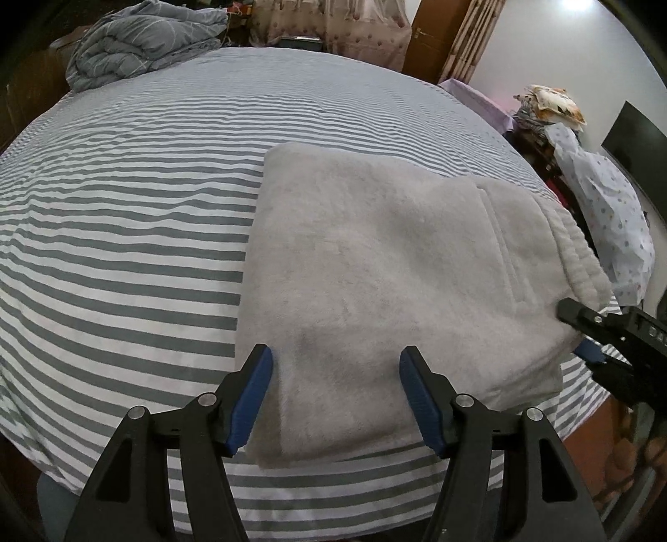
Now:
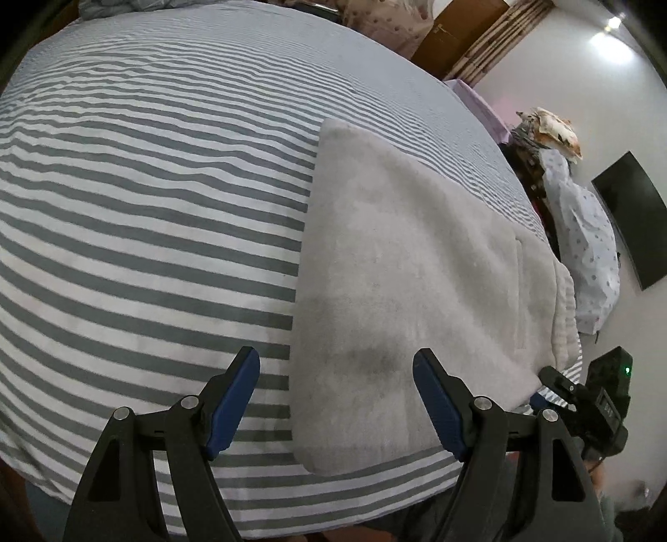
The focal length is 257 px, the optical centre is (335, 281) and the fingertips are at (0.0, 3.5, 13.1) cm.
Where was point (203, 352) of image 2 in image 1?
[170, 353]
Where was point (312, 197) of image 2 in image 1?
[257, 215]
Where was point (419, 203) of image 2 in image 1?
[364, 194]
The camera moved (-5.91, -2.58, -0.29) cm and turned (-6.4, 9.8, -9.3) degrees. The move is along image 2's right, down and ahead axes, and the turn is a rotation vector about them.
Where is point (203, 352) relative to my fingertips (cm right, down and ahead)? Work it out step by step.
Match in image 1: (170, 353)
Lens distortion: too large to triangulate
Depth ≈ 12.2 cm
Right of the camera ≈ -7.1 cm
Down from the camera ≈ 3.9 cm
Offset = (right, down, depth) - fingertips = (-7.1, 3.9, 12.2) - (0.0, 3.5, 13.1) = (-7.1, 0.4, -0.9) cm
Would the fingertips close on that exact spot? no
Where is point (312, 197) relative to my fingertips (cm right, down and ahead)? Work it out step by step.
Match in image 1: (257, 215)
Lens distortion: small
With the camera's turn undone = (257, 215) rotated by (6.4, -9.8, 9.3) degrees = (218, 161)
Shift in x = 218 - 312 = -94 px
Pixels from centre = 218 - 335 = -117 px
Depth = (focal length * move right - pixels from centre * move ahead) / shift = (257 * (-5.91) - (-117) * (-0.29)) / (-94) = (-1518.87 - 33.93) / (-94) = -1552.8 / (-94) = 16.5 cm
Right of the camera ≈ -1.5 cm
Down from the camera ≈ -5.6 cm
Offset = (right, down, depth) - fingertips = (-1.5, -5.6, 16.5) - (0.0, 3.5, 13.1) = (-1.5, -9.1, 3.4) cm
Would the fingertips close on that exact spot? no
